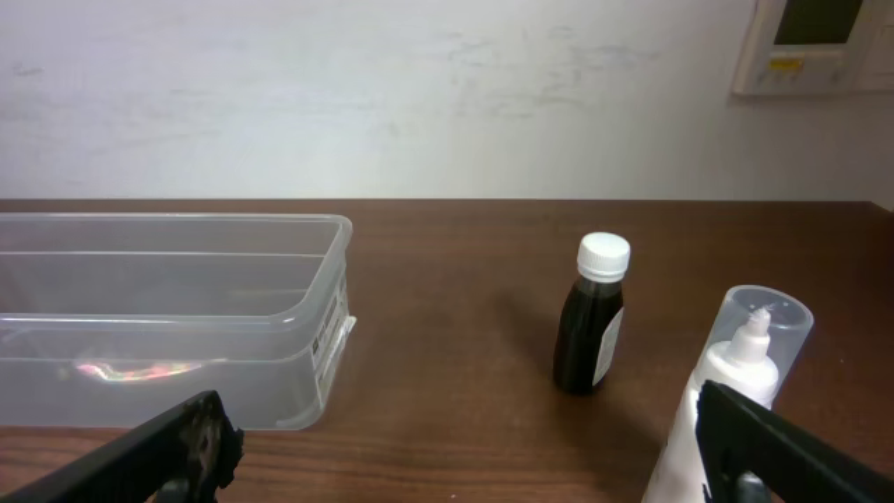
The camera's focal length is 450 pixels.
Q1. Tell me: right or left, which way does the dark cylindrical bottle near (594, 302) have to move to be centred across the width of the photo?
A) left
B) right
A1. A

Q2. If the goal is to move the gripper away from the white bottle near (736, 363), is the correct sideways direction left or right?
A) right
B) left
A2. B

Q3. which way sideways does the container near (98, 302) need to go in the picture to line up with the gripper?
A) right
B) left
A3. A

